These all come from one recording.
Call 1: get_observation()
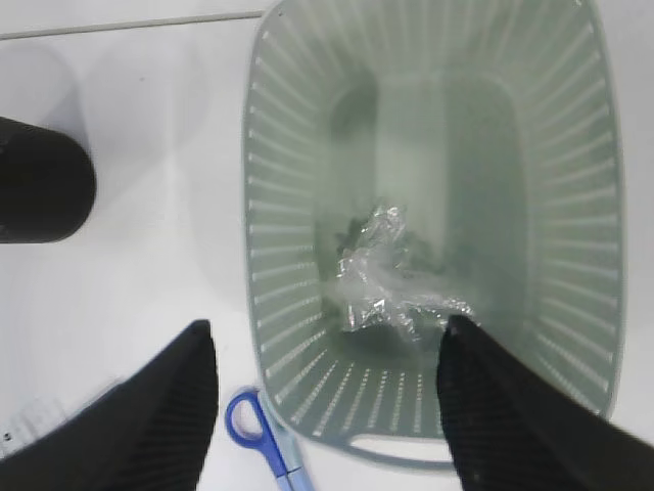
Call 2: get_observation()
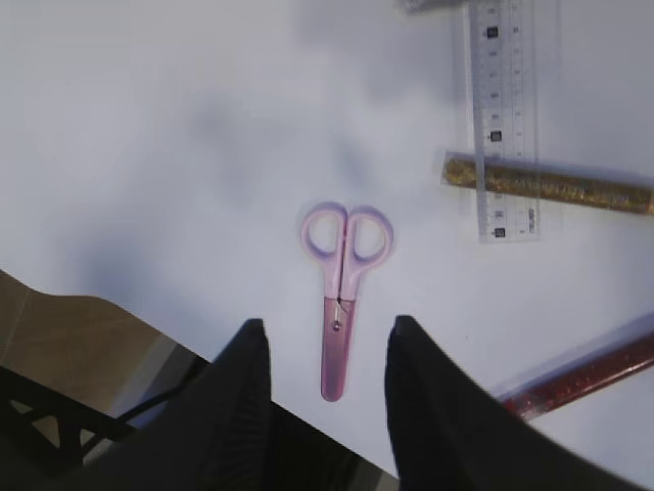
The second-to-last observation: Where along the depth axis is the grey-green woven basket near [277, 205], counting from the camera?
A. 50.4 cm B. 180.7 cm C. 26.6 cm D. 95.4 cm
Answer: C
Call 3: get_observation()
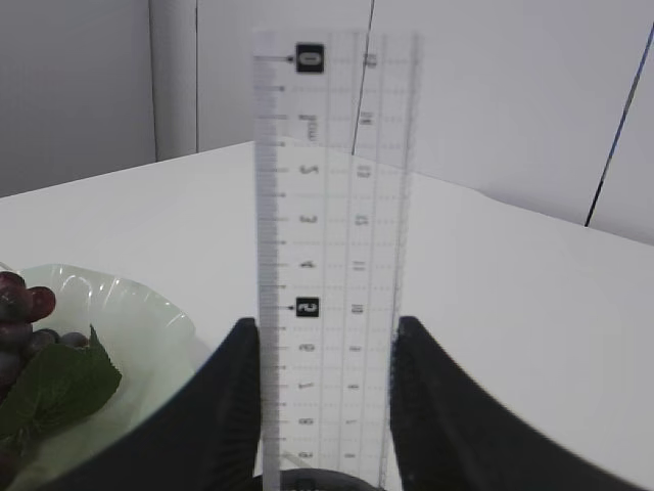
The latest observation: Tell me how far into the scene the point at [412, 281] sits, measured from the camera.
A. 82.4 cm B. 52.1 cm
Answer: B
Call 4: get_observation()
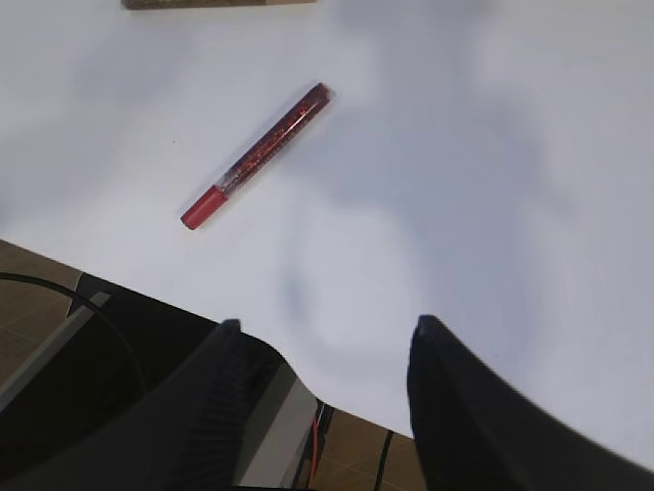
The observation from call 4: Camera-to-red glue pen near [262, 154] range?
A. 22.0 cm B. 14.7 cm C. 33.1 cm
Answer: C
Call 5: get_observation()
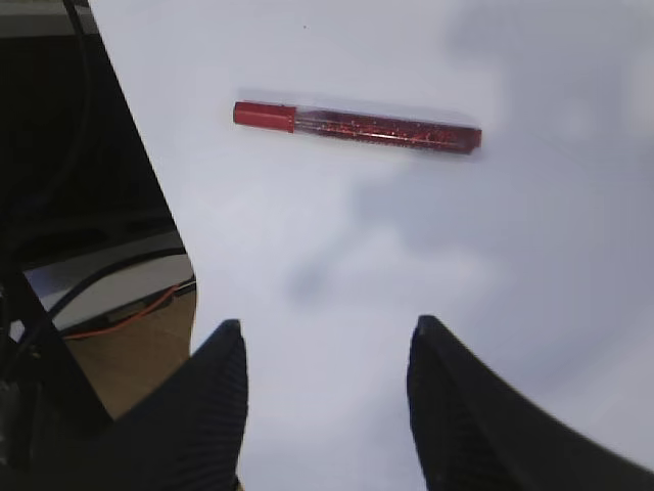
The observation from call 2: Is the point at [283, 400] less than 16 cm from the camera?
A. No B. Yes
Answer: A
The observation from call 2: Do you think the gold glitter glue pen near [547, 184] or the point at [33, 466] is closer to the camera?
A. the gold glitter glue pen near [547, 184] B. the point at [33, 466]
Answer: A
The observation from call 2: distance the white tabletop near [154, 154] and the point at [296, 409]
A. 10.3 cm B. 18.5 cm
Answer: B
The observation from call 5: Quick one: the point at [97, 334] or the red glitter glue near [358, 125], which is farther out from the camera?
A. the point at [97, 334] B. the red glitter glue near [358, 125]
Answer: A
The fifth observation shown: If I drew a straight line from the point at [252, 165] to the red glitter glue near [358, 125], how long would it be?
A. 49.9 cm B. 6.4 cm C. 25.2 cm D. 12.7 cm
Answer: B
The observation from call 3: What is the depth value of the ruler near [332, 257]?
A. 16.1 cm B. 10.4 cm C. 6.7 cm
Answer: B
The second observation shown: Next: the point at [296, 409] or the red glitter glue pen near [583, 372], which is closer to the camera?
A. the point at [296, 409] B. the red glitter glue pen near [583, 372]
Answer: B
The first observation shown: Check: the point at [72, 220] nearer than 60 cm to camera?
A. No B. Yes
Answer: B
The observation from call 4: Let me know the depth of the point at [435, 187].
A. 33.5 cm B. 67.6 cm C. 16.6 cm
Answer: A
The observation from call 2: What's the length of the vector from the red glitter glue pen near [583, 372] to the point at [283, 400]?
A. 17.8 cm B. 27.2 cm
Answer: A
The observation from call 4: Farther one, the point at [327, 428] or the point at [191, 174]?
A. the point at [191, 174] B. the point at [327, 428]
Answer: B
